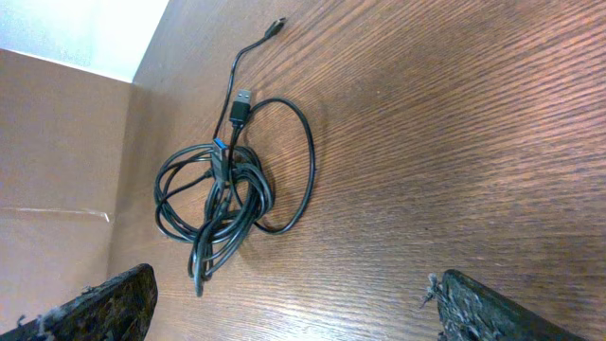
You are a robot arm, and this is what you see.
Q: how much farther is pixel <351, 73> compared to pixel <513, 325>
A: 12.1 cm
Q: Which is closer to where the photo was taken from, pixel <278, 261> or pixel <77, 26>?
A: pixel <278, 261>
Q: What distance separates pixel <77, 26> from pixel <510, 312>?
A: 97.1 cm
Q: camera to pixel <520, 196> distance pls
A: 10.8 cm
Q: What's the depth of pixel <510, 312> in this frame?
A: 6.6 cm
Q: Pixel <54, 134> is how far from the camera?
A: 80.6 cm
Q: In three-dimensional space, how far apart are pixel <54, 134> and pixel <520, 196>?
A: 101.4 cm
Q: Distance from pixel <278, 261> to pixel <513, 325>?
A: 16.6 cm
